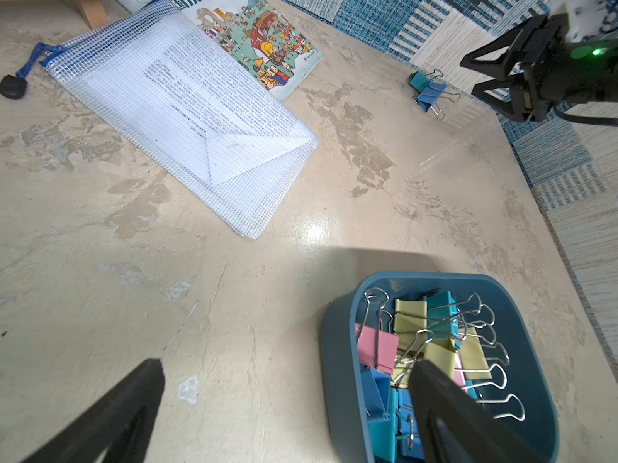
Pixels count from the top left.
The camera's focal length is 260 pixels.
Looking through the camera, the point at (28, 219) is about 17 cm away.
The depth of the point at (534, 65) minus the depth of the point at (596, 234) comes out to -27 cm.
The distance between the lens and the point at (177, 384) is 18 cm.
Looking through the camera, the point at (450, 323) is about 28 cm away.
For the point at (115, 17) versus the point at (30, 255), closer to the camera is the point at (30, 255).
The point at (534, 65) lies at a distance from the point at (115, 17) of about 47 cm.
